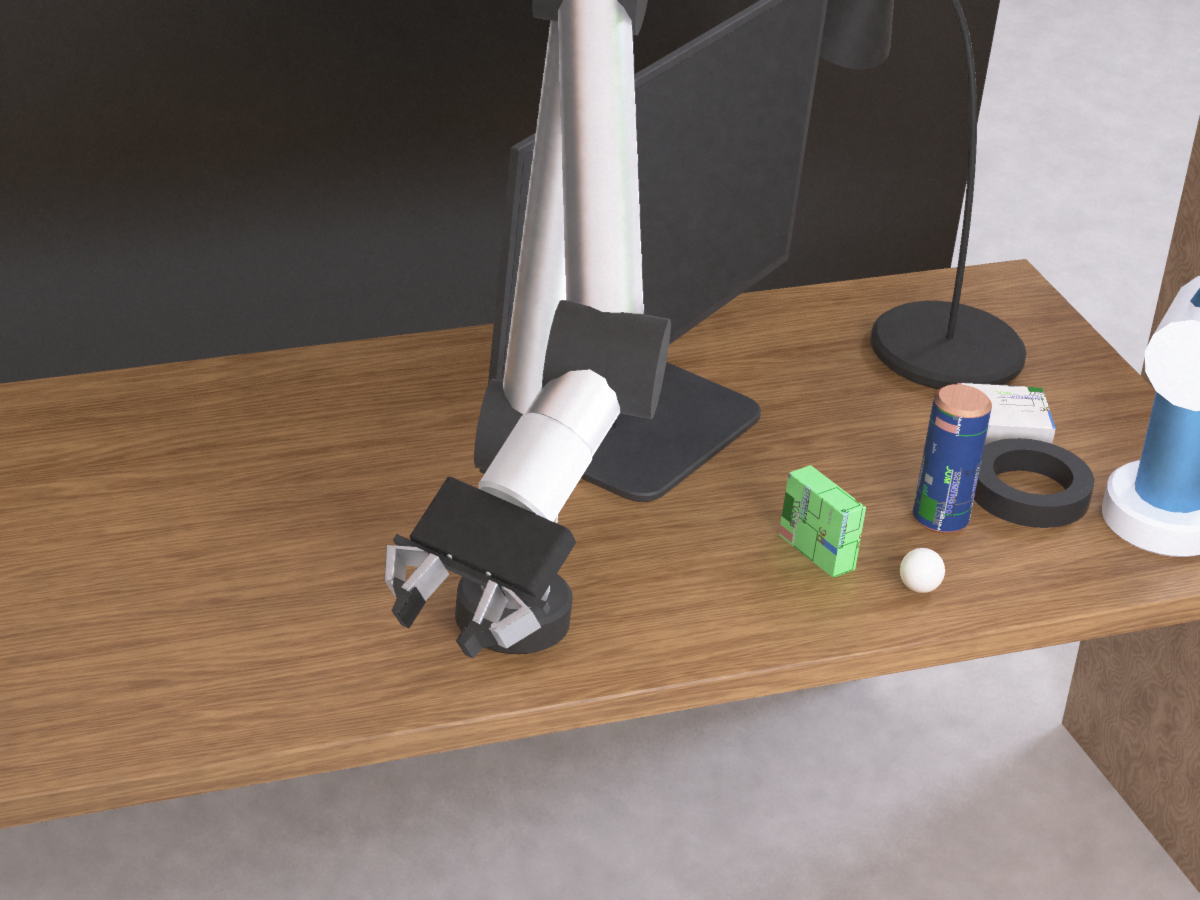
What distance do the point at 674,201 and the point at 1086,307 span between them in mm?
1906

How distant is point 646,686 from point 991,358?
0.66m

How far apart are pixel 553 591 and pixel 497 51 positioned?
0.69 m

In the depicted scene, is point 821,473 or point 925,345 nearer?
point 821,473

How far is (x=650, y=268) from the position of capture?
2913 millimetres

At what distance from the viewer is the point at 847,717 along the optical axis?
379.7cm

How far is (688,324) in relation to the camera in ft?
9.94

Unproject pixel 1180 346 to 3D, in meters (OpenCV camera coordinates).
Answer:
(0.516, -0.092, 2.830)

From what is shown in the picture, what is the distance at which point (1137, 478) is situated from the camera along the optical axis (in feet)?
9.68

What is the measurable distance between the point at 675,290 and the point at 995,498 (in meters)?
0.35

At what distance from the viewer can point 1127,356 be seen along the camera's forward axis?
15.045 feet

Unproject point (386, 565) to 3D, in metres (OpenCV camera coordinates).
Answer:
(-0.154, 0.083, 2.294)

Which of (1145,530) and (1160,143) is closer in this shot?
(1145,530)

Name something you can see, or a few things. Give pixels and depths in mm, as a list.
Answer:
- can (952, 458): 2878 mm
- box (822, 521): 2838 mm

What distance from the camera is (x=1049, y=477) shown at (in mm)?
3026

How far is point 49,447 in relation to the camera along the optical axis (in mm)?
2897

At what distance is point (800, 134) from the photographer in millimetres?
3083

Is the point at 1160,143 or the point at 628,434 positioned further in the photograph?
the point at 1160,143
